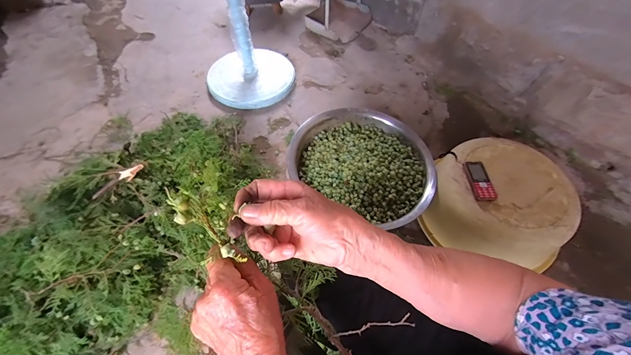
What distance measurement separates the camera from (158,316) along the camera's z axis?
0.746 m

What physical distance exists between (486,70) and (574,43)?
300 millimetres

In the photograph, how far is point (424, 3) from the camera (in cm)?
130.7

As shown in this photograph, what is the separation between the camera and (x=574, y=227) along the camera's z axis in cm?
69.7

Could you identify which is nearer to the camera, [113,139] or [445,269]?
[445,269]

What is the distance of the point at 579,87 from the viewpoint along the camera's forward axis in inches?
34.05

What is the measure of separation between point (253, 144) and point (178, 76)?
0.583 m

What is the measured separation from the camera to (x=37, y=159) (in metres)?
1.013

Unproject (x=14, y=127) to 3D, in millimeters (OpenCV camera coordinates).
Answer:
(-1183, -198, 1092)

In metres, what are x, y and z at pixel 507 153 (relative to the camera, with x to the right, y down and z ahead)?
(0.558, -0.069, 0.809)

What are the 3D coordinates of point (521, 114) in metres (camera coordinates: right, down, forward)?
(0.795, -0.242, 1.070)

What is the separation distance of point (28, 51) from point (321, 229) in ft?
6.322

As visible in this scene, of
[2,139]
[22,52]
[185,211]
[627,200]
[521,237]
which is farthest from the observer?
[22,52]

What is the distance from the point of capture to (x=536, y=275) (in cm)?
28.0

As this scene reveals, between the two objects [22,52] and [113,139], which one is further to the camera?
[22,52]

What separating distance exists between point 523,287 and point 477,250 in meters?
0.554

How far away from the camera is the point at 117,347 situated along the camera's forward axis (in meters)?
0.707

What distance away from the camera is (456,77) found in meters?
1.201

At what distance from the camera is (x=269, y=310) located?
245 mm

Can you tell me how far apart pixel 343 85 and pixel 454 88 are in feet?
1.603

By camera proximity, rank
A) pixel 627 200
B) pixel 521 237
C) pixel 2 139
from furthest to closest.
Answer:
pixel 2 139 > pixel 627 200 > pixel 521 237

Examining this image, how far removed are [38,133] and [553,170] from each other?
1767 millimetres

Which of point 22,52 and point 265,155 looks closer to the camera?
point 265,155
